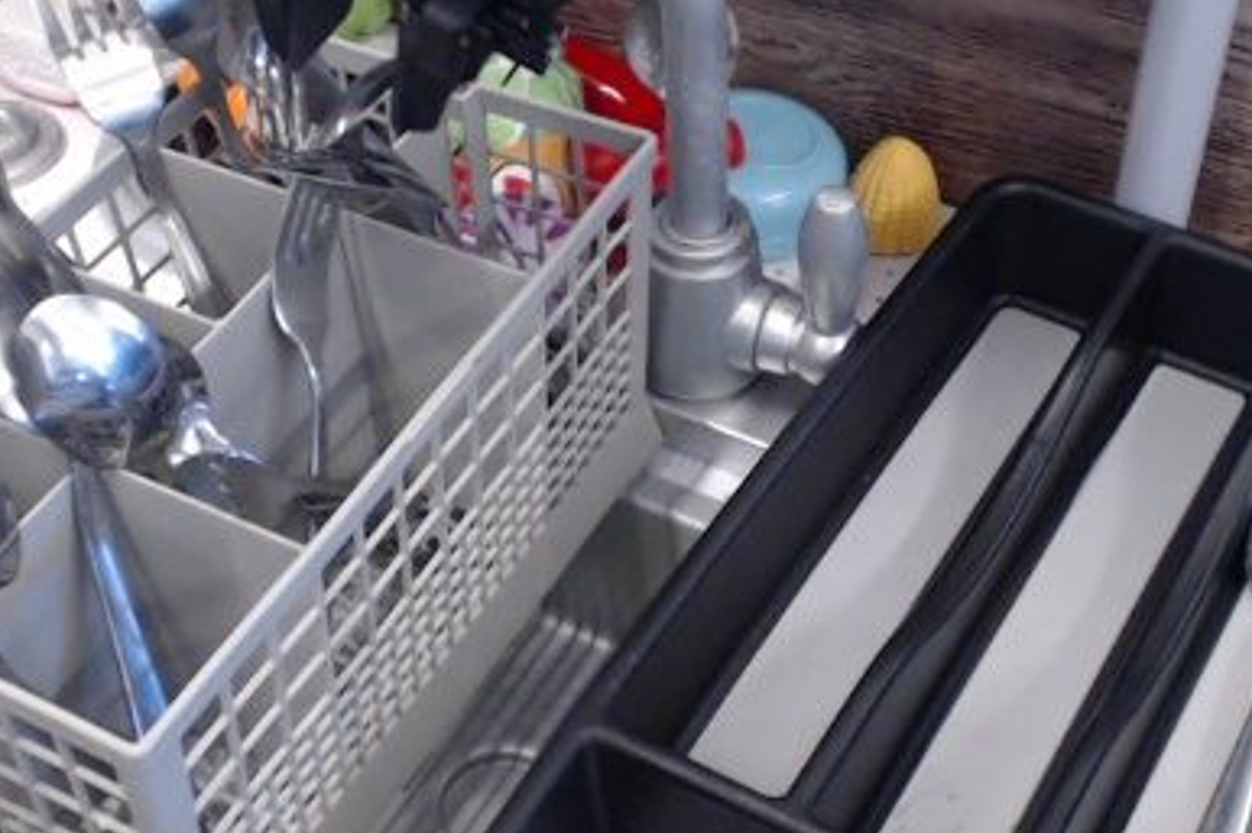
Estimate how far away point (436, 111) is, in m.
0.493
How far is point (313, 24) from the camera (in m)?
0.509
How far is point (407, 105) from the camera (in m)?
0.496
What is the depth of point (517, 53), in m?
0.471
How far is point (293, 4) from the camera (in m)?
0.491
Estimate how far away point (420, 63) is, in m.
0.477
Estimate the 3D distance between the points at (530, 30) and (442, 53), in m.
0.022
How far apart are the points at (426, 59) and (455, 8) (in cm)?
1.7
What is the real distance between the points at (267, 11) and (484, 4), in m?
0.062
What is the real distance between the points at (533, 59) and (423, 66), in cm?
2.8
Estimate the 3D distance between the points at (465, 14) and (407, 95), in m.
0.037
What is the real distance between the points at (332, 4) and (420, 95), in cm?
4.6
